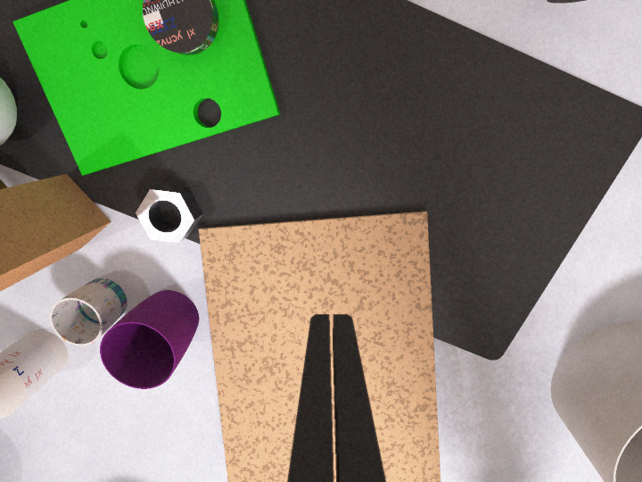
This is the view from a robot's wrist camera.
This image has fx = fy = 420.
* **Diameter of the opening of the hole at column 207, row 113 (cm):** 2.0
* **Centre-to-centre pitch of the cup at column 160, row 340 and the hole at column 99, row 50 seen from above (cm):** 21.0
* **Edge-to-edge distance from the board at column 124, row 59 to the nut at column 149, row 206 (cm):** 2.3
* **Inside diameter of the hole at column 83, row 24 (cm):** 0.5
